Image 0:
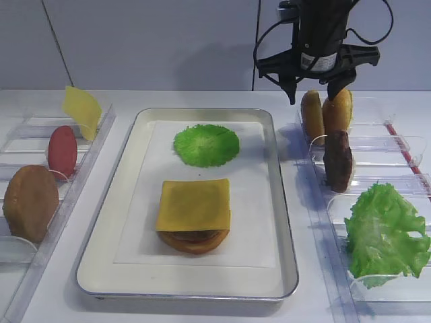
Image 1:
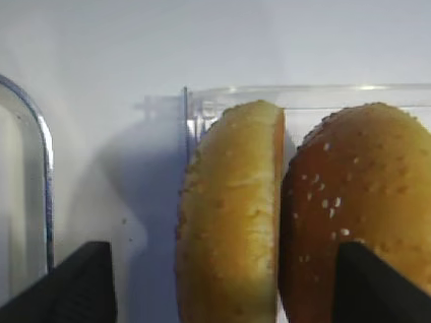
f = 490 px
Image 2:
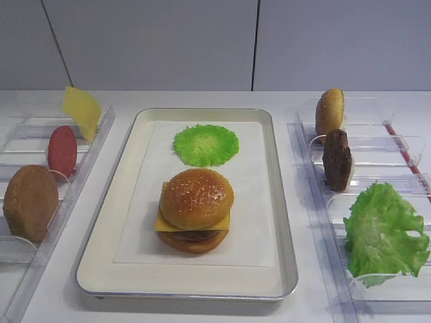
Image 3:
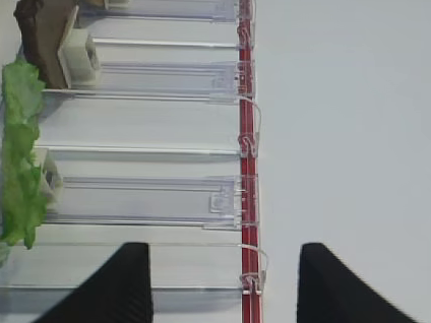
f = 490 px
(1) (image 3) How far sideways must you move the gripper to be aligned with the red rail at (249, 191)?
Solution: 16 mm to the right
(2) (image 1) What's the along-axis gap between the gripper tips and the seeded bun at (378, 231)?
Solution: ~8 mm
